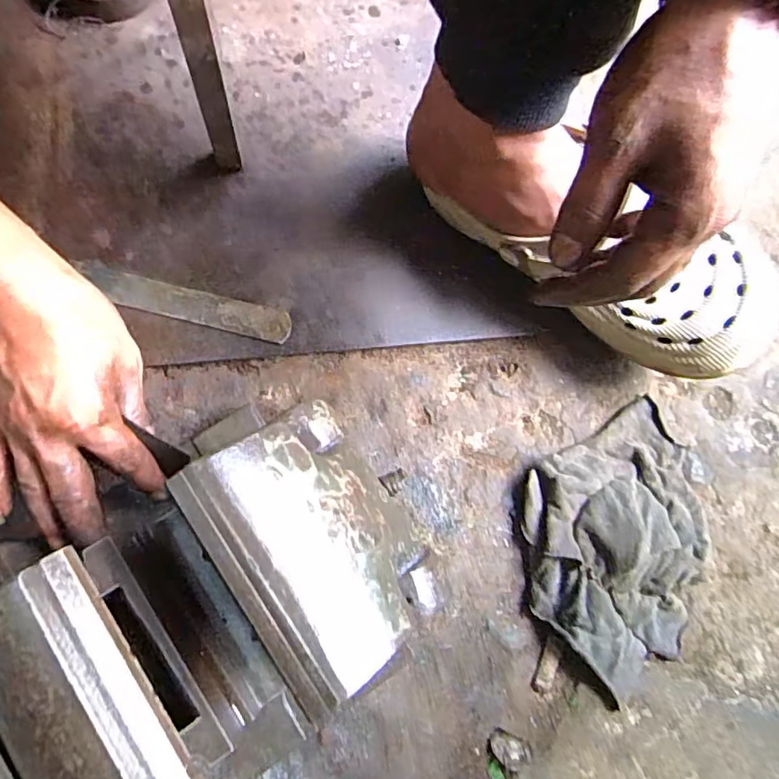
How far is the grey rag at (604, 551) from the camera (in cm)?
37.8
